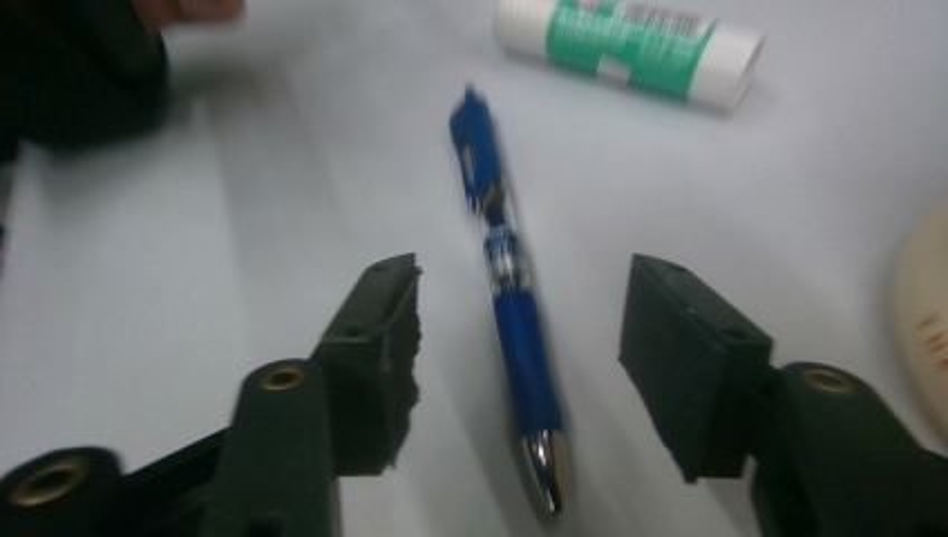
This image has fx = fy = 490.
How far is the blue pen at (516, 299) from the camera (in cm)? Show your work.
True size ~ 1.1 cm
Edges: (493, 305), (532, 296)
Size in pixels = sqrt((532 - 493)**2 + (305 - 296)**2) = 40 px
Depth = focal length * true size / size in pixels = 490 * 1.1 / 40 = 13.5 cm
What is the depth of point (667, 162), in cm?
16.1
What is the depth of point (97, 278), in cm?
17.5
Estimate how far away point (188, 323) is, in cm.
15.7
